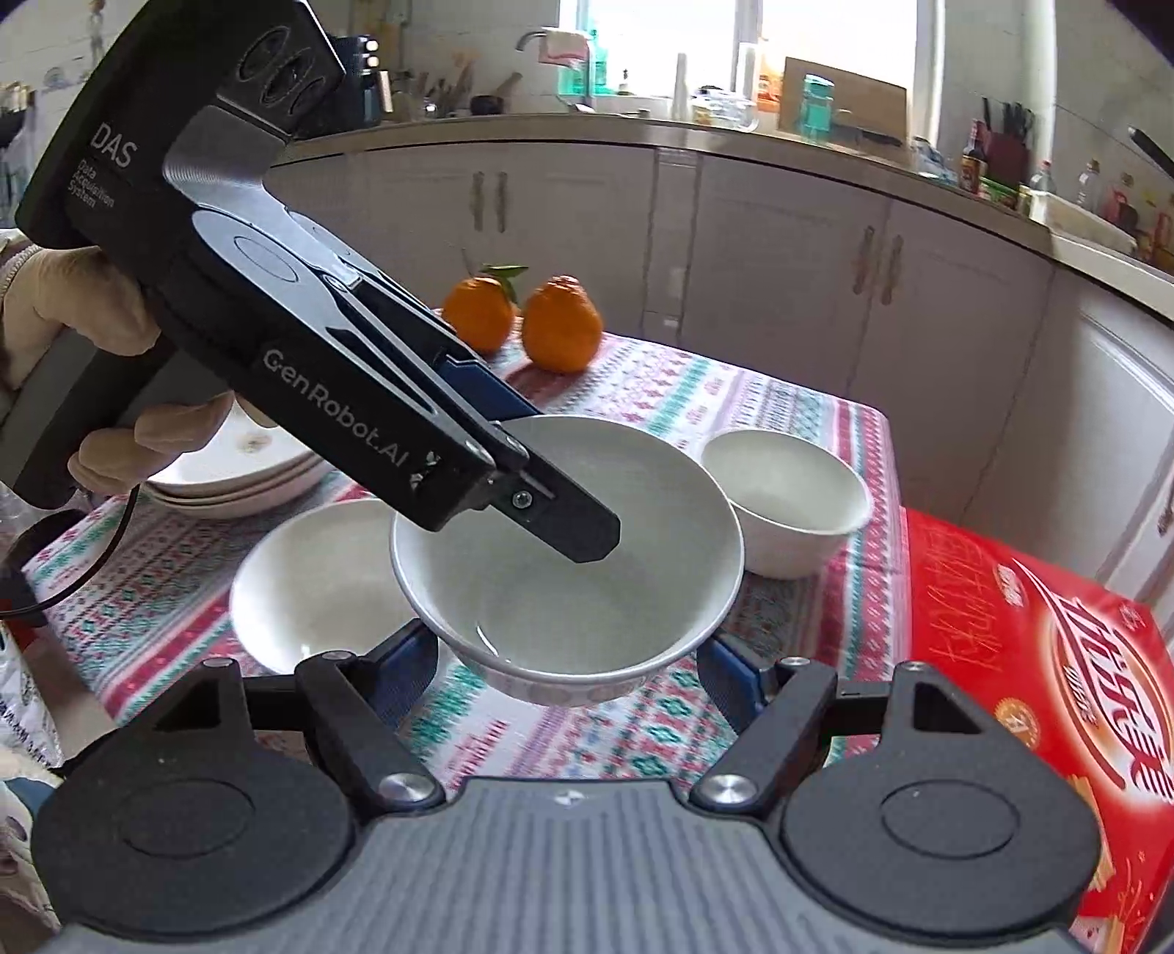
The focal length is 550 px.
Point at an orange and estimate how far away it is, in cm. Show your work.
Position in the image: (560, 319)
Edge pixels: (535, 290), (585, 369)
Size in the image = sqrt((585 - 535)**2 + (369 - 290)**2) = 93 px
Real size ~ 9.0 cm
Distance = focal length * real size / size in the image = 550 * 9.0 / 93 = 53.2 cm
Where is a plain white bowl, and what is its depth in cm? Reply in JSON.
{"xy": [315, 588], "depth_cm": 26.7}
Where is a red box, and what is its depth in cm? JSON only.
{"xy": [1012, 610], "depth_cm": 30.3}
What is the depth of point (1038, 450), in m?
0.754
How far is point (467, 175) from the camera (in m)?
1.081
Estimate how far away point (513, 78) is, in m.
1.301
